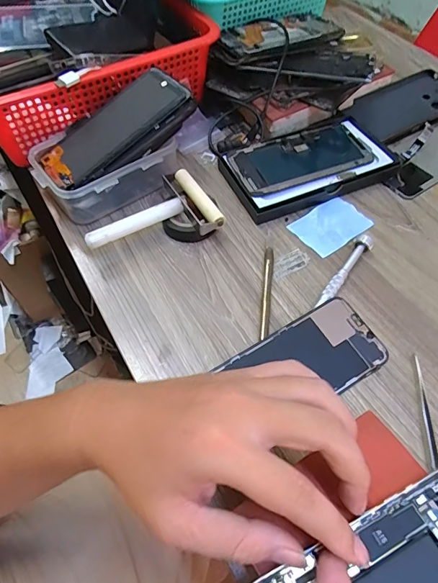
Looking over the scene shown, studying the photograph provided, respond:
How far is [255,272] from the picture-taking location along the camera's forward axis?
389 millimetres

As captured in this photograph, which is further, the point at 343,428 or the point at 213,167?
the point at 213,167

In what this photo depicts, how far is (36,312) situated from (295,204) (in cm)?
96.9

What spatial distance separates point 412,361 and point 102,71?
40.3 cm

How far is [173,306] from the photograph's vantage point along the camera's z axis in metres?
0.369

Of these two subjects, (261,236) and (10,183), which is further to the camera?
(10,183)

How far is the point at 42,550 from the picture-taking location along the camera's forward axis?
38.9cm

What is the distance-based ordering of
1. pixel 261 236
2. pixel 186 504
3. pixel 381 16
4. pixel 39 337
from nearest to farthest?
1. pixel 186 504
2. pixel 261 236
3. pixel 39 337
4. pixel 381 16

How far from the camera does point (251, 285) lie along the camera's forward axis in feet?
1.252

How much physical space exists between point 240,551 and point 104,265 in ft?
0.930

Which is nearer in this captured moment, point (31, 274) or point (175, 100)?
point (175, 100)

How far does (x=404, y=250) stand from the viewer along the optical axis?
0.403 m

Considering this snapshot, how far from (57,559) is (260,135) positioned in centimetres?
48.9

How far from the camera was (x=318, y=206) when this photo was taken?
0.434 metres

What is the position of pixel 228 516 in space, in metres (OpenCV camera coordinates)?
(0.005, 0.119, 0.218)

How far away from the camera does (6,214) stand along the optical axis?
0.973m

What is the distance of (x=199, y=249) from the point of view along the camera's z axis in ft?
1.344

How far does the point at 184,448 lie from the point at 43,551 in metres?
0.285

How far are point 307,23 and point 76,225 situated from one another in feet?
1.267

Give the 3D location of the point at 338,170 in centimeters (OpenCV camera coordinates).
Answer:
(13.0, -13.1, 44.8)

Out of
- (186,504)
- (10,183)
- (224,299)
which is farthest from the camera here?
(10,183)

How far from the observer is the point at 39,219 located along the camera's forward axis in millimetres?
962

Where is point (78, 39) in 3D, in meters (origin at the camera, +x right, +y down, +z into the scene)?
(-0.170, -0.304, 0.497)
